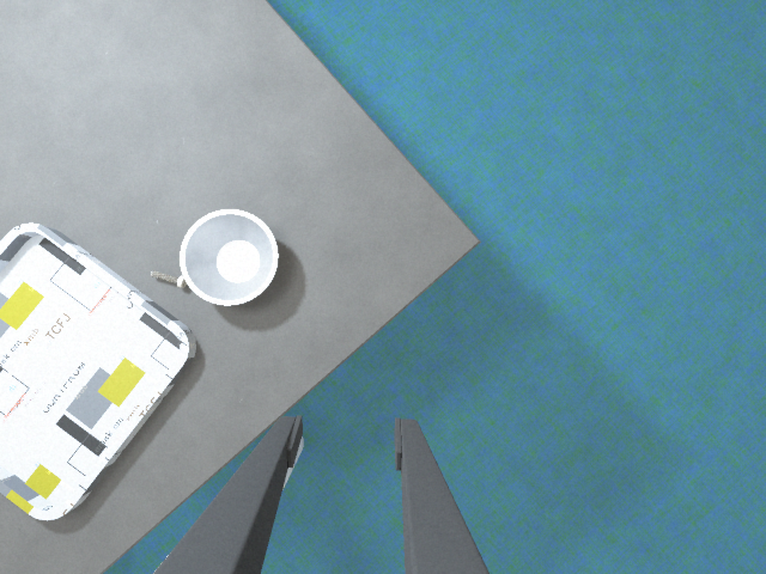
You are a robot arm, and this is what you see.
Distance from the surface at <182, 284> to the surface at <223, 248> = 5cm
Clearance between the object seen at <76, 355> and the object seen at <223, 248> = 4cm
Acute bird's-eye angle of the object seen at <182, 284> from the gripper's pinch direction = 14°
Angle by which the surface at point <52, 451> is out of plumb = 90°
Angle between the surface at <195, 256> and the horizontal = 59°
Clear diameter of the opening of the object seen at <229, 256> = 8cm
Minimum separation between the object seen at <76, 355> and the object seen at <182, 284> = 2cm
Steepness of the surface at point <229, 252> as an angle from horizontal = 0°
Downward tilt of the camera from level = 85°
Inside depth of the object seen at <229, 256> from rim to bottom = 3cm
